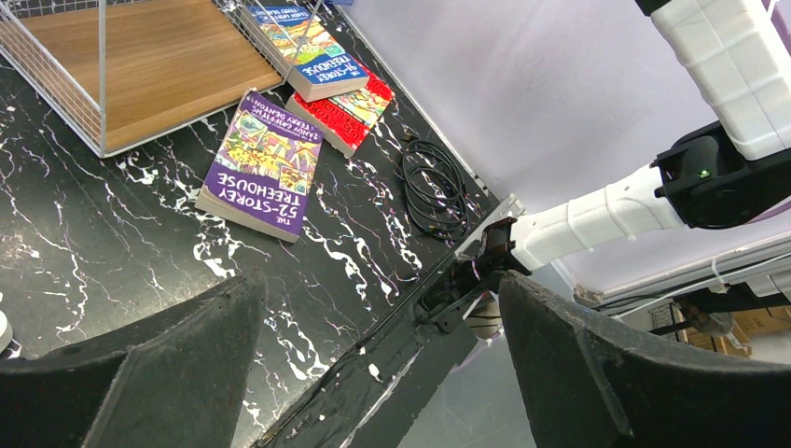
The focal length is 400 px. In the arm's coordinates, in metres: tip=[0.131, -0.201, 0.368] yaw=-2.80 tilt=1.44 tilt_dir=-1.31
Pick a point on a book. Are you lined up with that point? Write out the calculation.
Book: pixel (259, 177)
Going straight down, the gripper lands at: (194, 398)
Gap right in the image ~ 0.013 m
Gap up in the image ~ 0.268 m
Image right, in the arm's axes = (cos(yaw), sin(yaw)) = (cos(-2.80), sin(-2.80)) = (-0.942, -0.335)
Image up, in the arm's axes = (-sin(yaw), cos(yaw)) = (0.335, -0.942)
Move = gap right * image right + gap up * image up = 0.013 * (-0.942, -0.335) + 0.268 * (0.335, -0.942) = (0.078, -0.257) m
New position = tip + move = (0.131, -0.201) + (0.078, -0.257) = (0.209, -0.458) m
Distance to move = sqrt(0.078**2 + (-0.257)**2) = 0.269 m
Lined up (within 0.02 m)? 0.269 >= 0.02, so no
